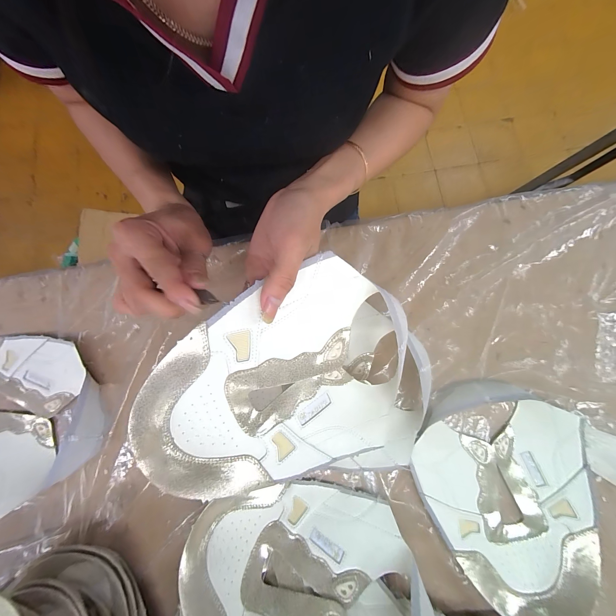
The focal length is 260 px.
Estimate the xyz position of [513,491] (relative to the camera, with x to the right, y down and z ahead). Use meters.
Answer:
(0.218, 0.195, 0.279)

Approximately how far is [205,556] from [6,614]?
0.142 m

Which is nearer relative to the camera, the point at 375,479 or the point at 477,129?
the point at 375,479

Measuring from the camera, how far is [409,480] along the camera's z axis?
0.282m

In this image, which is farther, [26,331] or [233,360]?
[26,331]

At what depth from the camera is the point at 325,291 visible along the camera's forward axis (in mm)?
207

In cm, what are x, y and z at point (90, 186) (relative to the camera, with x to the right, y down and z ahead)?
(-95.6, -53.5, 115.2)

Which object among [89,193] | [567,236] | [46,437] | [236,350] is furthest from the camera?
[89,193]

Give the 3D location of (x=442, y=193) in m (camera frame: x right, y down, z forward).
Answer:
(0.573, -0.489, 1.121)

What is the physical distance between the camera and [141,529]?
0.281 metres

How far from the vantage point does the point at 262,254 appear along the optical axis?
0.225m

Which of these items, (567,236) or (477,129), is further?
(477,129)

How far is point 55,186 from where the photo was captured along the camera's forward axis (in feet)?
3.842

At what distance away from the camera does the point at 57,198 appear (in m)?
1.166

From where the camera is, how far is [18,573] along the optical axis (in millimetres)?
261

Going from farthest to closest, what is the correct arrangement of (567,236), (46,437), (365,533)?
(567,236), (46,437), (365,533)

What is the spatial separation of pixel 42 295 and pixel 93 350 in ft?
0.330

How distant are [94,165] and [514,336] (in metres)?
1.589

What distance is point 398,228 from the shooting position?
33.4 centimetres

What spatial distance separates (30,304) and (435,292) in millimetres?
493

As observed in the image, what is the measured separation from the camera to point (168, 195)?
0.838 feet

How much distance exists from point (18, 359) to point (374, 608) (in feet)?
1.484

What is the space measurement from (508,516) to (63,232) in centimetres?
163.7
